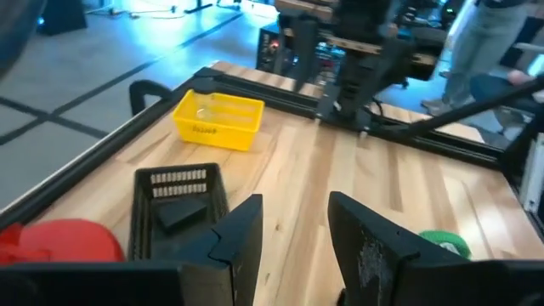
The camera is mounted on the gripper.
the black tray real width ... 0.11m
